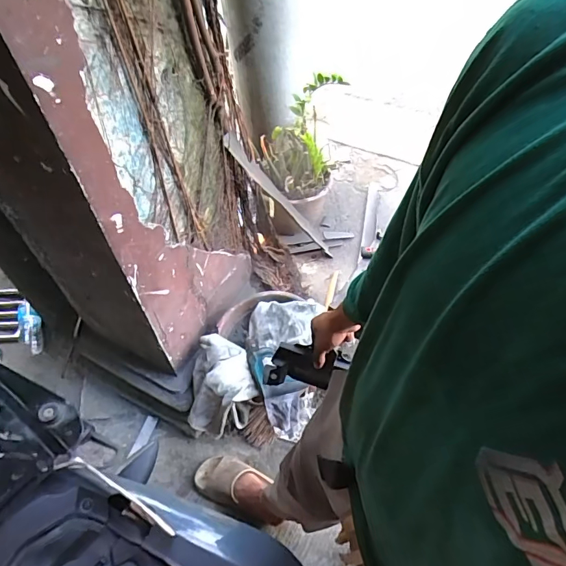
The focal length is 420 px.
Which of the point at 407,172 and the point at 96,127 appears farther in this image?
the point at 407,172

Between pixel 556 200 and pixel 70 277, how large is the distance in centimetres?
125.0

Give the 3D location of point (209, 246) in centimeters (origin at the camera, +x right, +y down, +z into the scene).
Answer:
(-22.4, -11.6, 129.9)

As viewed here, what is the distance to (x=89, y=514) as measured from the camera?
1.900ft

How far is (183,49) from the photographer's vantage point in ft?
2.891

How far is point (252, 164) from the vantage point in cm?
133.3

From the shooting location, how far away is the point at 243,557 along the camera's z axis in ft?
1.932

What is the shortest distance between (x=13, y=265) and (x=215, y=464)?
0.892 metres

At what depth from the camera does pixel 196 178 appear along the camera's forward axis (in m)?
1.109

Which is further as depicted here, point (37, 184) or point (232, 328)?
point (232, 328)

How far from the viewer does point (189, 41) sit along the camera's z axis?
34.56 inches

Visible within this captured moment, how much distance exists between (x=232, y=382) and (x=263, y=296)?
0.307 m

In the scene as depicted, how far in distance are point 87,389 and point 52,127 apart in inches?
47.32

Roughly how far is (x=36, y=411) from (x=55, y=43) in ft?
1.748

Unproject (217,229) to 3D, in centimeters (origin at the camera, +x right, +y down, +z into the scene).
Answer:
(-20.2, -17.3, 131.7)

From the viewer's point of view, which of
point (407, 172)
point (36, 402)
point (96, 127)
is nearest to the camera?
point (36, 402)

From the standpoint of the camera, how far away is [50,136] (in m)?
0.706

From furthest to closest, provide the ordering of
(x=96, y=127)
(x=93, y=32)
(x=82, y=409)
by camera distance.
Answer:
(x=82, y=409) > (x=96, y=127) > (x=93, y=32)

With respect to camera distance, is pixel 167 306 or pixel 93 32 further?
pixel 167 306

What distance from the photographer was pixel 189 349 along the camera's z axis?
4.634 feet

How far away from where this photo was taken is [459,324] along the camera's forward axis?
244 mm

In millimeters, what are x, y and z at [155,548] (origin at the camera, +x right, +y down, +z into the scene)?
(-157, 329, 567)

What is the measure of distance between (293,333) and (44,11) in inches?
39.58
